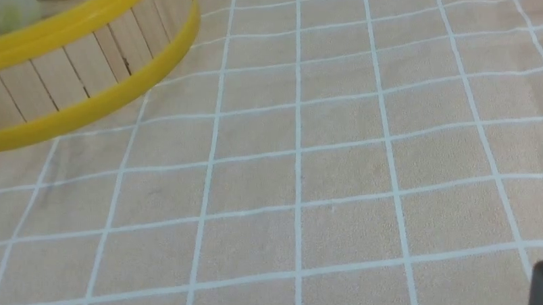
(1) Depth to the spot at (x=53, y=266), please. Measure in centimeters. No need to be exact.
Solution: Around 32 centimeters.
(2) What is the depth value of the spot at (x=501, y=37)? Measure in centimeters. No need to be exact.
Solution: Around 38 centimeters.
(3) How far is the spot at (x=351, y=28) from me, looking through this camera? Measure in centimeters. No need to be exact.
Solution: Around 42 centimeters.
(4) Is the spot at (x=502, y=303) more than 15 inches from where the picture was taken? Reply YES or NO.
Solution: NO.
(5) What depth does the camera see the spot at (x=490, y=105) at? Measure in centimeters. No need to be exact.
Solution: Around 33 centimeters.
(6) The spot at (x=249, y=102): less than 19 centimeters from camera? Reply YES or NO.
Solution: NO.
